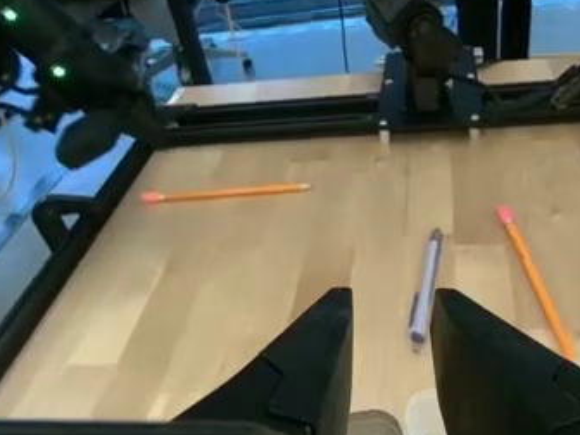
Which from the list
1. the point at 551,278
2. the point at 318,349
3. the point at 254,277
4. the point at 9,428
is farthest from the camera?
the point at 254,277

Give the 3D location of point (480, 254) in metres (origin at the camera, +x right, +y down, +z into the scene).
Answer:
(0.176, 0.034, 0.499)

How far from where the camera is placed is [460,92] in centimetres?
68.0

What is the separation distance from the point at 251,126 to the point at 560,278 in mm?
443

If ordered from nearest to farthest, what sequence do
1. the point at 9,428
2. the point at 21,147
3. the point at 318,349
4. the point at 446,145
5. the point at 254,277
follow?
the point at 9,428, the point at 318,349, the point at 254,277, the point at 446,145, the point at 21,147

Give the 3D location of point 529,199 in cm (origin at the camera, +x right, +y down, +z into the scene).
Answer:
(24.3, -1.8, 54.6)

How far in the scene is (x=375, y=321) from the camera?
46.5cm

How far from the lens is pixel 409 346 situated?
43.6 centimetres

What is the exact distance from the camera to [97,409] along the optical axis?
1.487 feet

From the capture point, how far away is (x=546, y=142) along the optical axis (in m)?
0.615

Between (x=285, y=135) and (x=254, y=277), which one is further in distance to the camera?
(x=285, y=135)

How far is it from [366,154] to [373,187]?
0.229 feet

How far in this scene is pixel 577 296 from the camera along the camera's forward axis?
0.438 m

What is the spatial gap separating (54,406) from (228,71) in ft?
9.255

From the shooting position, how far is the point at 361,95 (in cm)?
75.0

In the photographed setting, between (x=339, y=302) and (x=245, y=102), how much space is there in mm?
732

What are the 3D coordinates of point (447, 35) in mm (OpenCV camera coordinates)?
(177, -203, 610)

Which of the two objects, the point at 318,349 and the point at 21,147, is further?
the point at 21,147

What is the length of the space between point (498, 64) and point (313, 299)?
48.6 centimetres

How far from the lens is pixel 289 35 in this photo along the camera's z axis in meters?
3.451

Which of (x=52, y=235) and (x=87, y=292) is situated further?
(x=52, y=235)

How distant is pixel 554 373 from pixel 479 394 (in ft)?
0.039

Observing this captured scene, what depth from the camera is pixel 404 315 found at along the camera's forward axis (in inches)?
18.21
